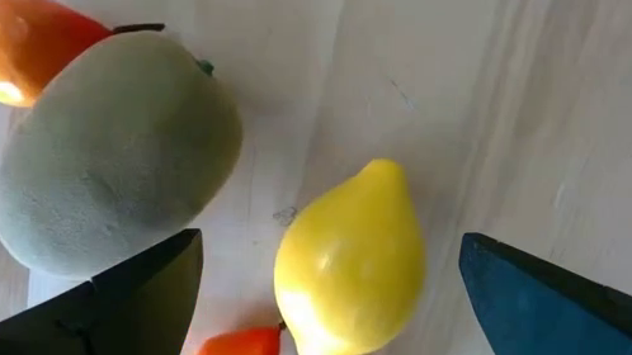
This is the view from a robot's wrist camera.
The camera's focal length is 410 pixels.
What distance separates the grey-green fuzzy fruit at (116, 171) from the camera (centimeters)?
9.2 centimeters.
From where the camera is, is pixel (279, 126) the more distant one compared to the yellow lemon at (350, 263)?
Yep.
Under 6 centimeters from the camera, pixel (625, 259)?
Nope.
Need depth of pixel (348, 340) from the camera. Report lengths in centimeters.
11.3 centimeters.
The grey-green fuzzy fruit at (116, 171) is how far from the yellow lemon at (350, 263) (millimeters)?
63 millimeters.
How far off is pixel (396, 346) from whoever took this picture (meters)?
0.155 meters.
